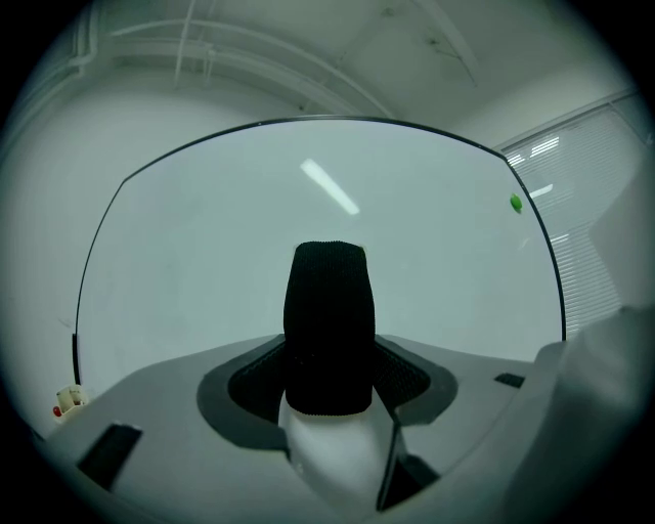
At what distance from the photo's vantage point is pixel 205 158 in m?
0.194

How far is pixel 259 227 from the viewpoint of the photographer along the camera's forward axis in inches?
5.64

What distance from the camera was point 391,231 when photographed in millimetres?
139

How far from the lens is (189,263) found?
5.23 inches

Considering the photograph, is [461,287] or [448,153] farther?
[448,153]

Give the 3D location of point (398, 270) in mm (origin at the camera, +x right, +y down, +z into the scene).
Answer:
(61, 9, 127)

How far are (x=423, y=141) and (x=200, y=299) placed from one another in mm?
364

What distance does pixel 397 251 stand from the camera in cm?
13.3

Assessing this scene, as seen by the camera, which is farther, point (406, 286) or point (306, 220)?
point (306, 220)

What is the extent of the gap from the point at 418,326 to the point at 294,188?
18.0 cm

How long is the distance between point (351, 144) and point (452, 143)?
20.0 cm

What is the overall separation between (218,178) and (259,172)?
0.065 m

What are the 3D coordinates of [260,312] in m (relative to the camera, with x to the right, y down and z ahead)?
(-0.056, 0.043, 0.118)

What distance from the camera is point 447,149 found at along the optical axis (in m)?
0.185

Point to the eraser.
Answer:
(328, 317)

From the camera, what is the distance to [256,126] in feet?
0.708

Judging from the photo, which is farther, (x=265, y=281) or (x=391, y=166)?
(x=391, y=166)

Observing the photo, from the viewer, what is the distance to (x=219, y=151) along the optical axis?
0.195m
